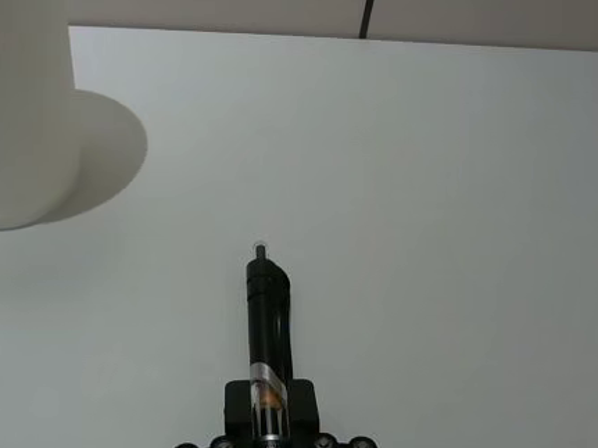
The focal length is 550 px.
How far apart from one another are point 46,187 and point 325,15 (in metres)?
0.196

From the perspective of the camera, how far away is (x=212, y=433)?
17.8 centimetres

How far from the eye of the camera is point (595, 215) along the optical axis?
25.7 centimetres

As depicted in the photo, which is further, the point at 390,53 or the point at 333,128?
the point at 390,53

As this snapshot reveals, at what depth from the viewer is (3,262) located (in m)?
0.209

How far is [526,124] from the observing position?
0.947 feet

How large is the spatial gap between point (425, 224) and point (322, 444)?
0.420 feet

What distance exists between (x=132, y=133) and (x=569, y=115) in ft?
0.737

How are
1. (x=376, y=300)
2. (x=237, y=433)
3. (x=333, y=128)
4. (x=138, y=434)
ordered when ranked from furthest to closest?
(x=333, y=128)
(x=376, y=300)
(x=138, y=434)
(x=237, y=433)

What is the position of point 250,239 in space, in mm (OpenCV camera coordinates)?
(-21, 6, 229)

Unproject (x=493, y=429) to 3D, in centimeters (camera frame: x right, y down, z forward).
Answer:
(6.6, 7.1, 19.1)

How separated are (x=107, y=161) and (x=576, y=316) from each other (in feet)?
0.693

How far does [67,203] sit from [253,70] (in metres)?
0.128

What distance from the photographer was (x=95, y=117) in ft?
0.884

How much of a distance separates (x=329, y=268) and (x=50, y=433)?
0.119 m

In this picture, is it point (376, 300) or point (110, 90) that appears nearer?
point (376, 300)

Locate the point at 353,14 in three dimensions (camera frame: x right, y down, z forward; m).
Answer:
(0.032, -0.125, 0.329)

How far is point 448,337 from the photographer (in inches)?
8.29

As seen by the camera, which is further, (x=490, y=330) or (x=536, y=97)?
(x=536, y=97)

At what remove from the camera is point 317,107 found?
283mm

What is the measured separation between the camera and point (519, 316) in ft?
0.721

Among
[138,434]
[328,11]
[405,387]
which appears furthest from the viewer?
[328,11]

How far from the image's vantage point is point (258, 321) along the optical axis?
173mm
